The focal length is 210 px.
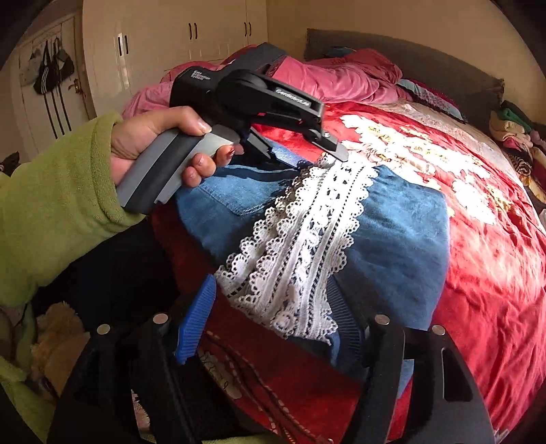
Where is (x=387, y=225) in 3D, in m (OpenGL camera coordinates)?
(0.103, 0.000, -0.166)

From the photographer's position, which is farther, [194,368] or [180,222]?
[180,222]

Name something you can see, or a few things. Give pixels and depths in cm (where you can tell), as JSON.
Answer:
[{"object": "denim pants", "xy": [402, 239]}, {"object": "green sleeve", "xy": [51, 211]}, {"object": "pink bedding", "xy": [341, 78], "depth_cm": 63.6}]

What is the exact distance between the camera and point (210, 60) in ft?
5.858

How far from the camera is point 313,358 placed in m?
0.127

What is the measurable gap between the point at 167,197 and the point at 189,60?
241.9cm

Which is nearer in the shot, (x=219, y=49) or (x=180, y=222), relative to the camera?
(x=180, y=222)

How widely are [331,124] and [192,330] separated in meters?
0.409

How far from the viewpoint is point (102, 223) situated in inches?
5.39

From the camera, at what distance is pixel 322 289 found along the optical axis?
0.462 feet

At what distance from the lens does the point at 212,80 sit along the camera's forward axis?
138mm

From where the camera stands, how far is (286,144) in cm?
33.9

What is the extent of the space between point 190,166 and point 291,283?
123 mm

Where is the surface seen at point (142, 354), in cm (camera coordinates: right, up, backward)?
(-4.5, -4.5, -5.3)

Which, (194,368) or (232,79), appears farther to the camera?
(194,368)

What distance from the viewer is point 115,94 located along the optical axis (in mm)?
1285

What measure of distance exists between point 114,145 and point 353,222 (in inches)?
8.39

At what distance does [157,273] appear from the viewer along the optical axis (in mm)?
207
